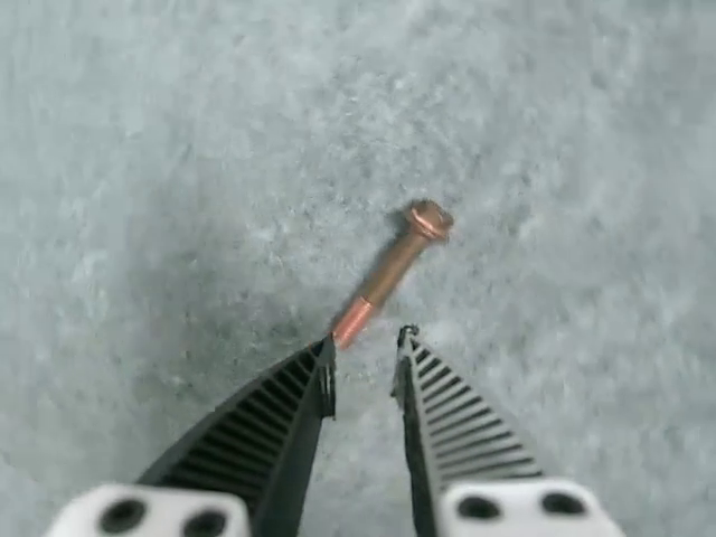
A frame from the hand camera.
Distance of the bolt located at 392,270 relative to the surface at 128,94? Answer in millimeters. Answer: Best guess: 162 millimeters.
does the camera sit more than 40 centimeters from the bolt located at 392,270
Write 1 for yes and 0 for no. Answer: 0
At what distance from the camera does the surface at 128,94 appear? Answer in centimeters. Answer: The surface at 128,94 sits about 25.1 centimeters away.
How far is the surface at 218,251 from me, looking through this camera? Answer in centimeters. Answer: Depth: 23.6 centimeters.
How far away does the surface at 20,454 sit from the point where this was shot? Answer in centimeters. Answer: Its depth is about 29.9 centimeters.
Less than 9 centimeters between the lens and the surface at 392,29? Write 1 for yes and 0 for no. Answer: 0
